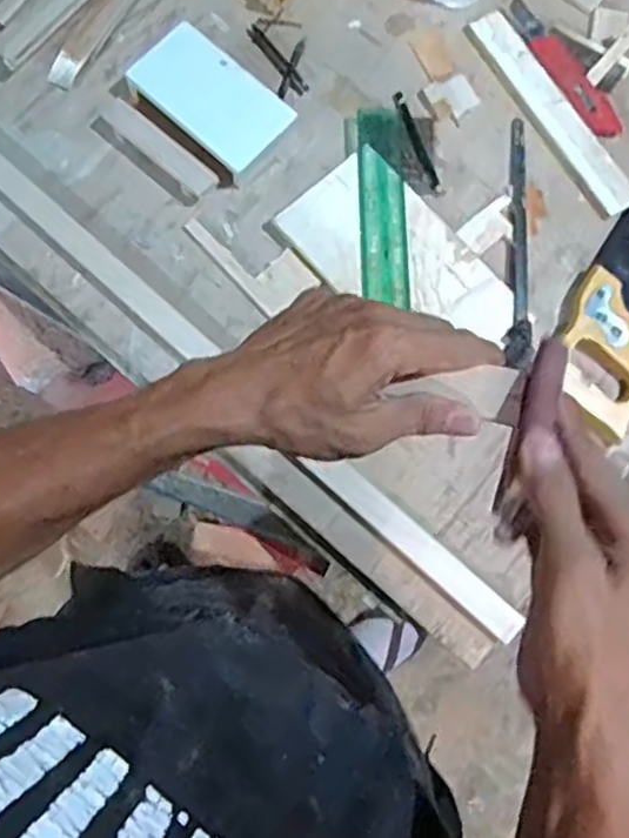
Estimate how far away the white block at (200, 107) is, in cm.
77.8
